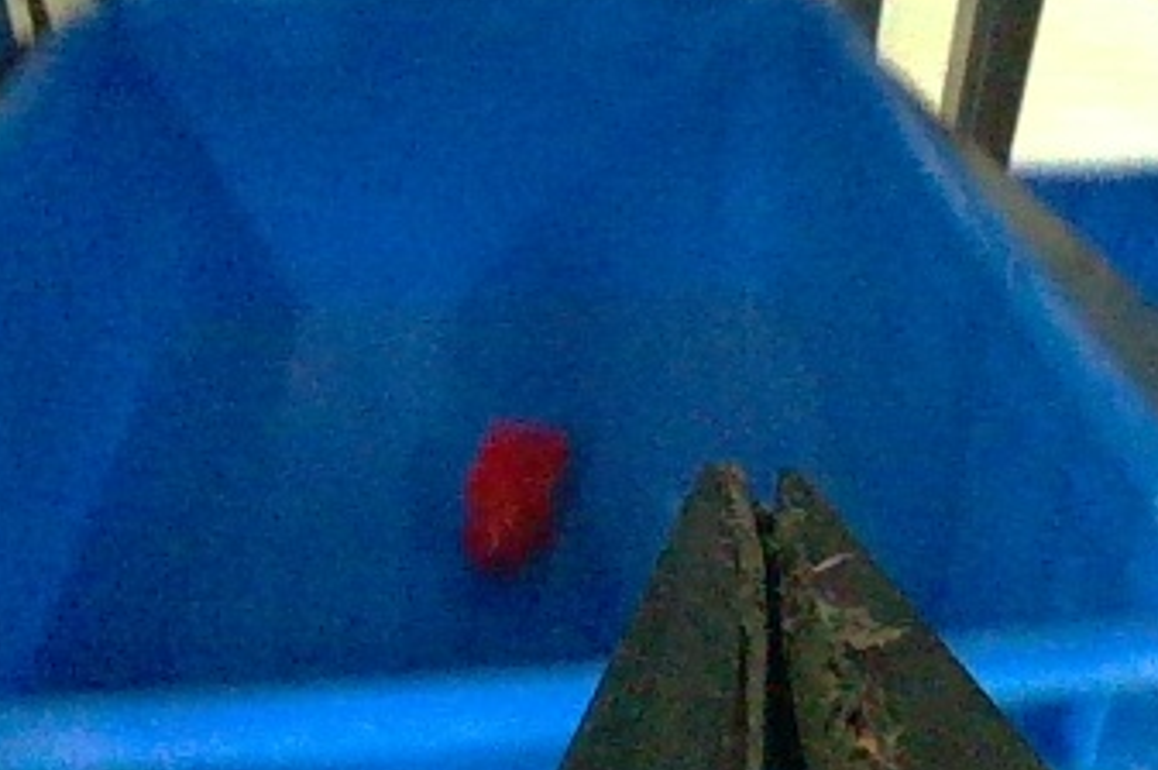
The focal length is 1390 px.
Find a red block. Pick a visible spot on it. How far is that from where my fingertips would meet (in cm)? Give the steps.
Where the fingertips would meet: at (734, 543), depth ≈ 10.1 cm
Red block: at (517, 493), depth ≈ 51.8 cm
Forward = object depth − fingertip depth = 51.8 − 10.1 = 41.7 cm
Right of the fingertips ≈ -4.4 cm
Down from the fingertips ≈ 7.5 cm
Total distance = √(forward² + right² + down²) = √(41.7² + (-4.4)² + 7.5²) = 42.6 cm
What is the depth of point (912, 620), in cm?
8.0
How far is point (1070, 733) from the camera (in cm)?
25.3
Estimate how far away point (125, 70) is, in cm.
60.5
